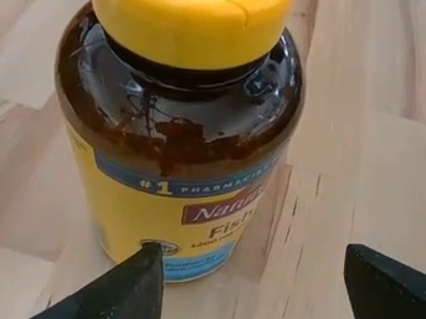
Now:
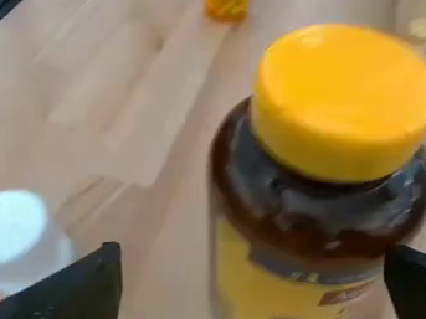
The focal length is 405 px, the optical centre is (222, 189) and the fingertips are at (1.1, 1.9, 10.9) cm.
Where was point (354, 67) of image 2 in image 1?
out of view
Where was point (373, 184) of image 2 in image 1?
[231, 80]
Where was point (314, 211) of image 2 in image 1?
[165, 108]
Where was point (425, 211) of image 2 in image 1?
[296, 122]
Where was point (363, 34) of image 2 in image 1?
out of view
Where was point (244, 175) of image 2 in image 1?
[94, 73]
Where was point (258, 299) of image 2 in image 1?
[122, 218]
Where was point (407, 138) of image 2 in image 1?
[250, 18]
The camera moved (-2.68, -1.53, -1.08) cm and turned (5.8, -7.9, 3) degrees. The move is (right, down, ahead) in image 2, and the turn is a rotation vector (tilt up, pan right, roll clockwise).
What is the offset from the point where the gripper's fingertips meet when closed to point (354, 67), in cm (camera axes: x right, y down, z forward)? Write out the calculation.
Match in image 1: out of view, so can't triangulate
Depth: about 10.3 cm
Right of the camera = (x - centre x) * depth / focal length = (354 - 222) * 10.3 / 405 = 3.4 cm
Down from the camera = (y - centre y) * depth / focal length = (67 - 189) * 10.3 / 405 = -3.1 cm
From the fingertips = (right, down, depth) - fingertips = (3.4, -3.1, 10.3) - (1.1, 1.9, 10.9) = (2.3, -5.0, -0.6) cm
Is that point where the fingertips would close? no
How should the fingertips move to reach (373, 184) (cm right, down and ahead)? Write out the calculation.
Match in image 1: (231, 80)
Lens distortion: small
Without the rotation = (231, 80) rotated by (-5.8, 7.9, -3) degrees = (282, 120)
Shift in x = 282 - 373 = -91 px
Pixels from centre = 282 - 222 = 60 px
Depth = (focal length * move right - pixels from centre * move ahead) / shift = (405 * (-2.68) - 60 * (-1.08)) / (-91) = (-1085.4 - (-64.8)) / (-91) = -1020.6 / (-91) = 11.2 cm
Right of the camera = (x - centre x) * depth / focal length = (373 - 222) * 11.2 / 405 = 4.2 cm
Down from the camera = (y - centre y) * depth / focal length = (184 - 189) * 11.2 / 405 = -0.1 cm
From the fingertips = (right, down, depth) - fingertips = (4.2, -0.1, 11.2) - (1.1, 1.9, 10.9) = (3.1, -2.0, 0.3) cm
Is that point where the fingertips would close? maybe
